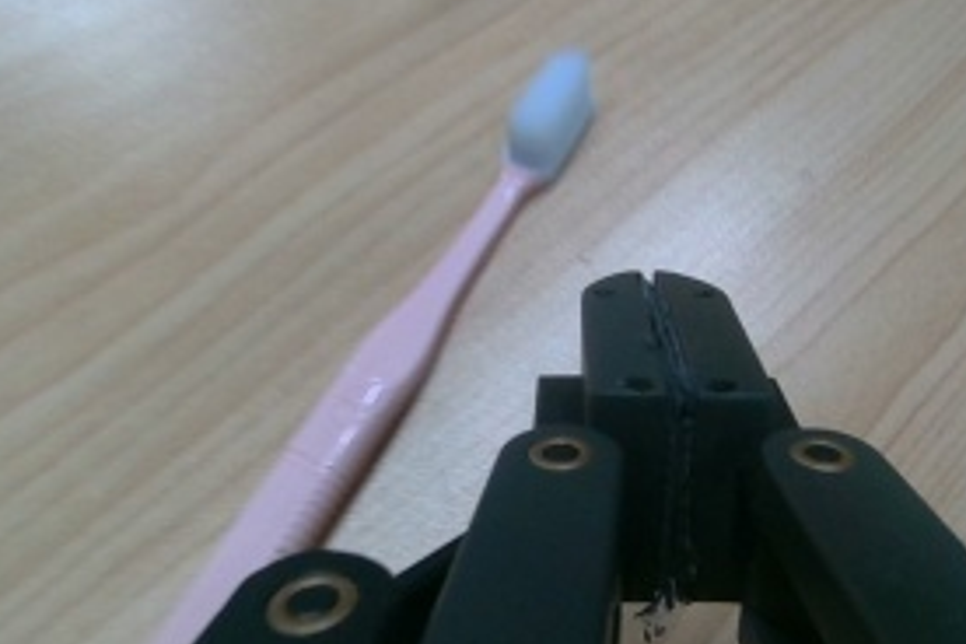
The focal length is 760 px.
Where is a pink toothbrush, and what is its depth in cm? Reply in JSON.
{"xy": [383, 386], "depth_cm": 14.5}
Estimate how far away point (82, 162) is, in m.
0.16
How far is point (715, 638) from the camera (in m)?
0.13
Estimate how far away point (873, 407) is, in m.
0.15
